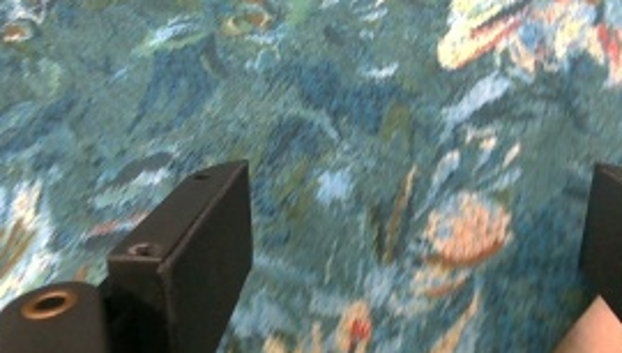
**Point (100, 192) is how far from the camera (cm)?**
about 14 cm

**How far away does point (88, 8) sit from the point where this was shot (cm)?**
about 17 cm

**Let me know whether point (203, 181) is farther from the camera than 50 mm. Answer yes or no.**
yes

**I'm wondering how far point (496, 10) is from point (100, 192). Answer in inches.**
about 5 in

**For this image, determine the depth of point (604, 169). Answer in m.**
about 0.08 m

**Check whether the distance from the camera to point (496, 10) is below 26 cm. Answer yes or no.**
yes

